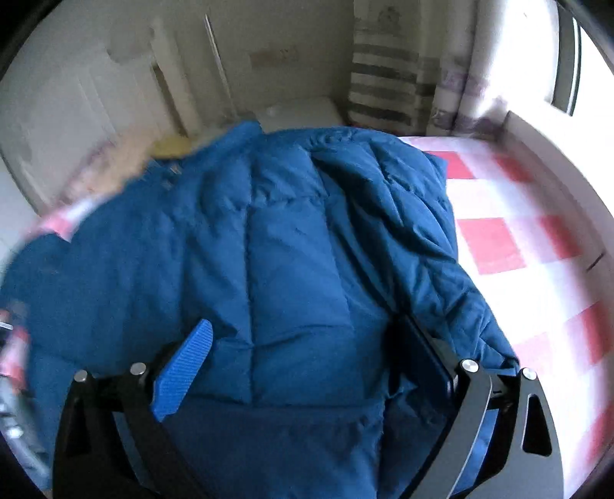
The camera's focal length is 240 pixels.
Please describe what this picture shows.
A dark blue garment lies spread over a red and white checked cloth, with two black gripper fingers in the foreground and a curtain in the background.
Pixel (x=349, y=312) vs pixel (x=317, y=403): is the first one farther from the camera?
yes
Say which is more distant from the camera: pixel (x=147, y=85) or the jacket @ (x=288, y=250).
My answer is pixel (x=147, y=85).
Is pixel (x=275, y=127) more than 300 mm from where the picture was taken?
yes
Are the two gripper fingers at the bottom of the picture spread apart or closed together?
The two gripper fingers are spread apart.
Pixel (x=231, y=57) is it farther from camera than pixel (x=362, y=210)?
yes
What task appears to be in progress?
Handling or folding a garment.
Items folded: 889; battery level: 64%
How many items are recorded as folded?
The record states that 889 items have been folded.
